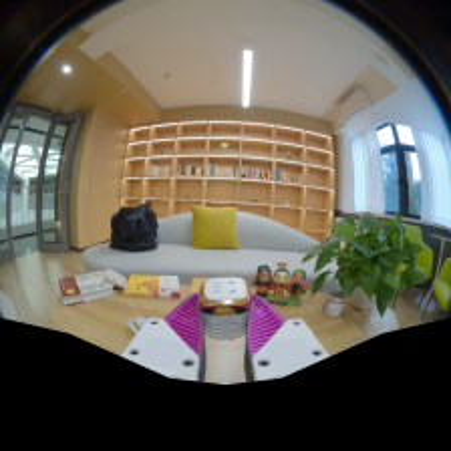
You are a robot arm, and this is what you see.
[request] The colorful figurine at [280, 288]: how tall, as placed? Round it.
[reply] about 0.12 m
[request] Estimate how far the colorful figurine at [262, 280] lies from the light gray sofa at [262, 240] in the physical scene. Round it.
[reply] about 0.99 m
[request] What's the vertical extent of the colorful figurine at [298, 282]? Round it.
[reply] about 0.11 m
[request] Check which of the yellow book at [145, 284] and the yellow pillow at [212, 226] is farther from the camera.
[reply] the yellow pillow
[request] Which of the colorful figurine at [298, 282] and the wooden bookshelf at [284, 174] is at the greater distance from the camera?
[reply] the wooden bookshelf
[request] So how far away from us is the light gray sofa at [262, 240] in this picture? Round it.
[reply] about 1.53 m
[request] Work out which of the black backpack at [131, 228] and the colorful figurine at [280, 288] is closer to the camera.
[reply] the colorful figurine
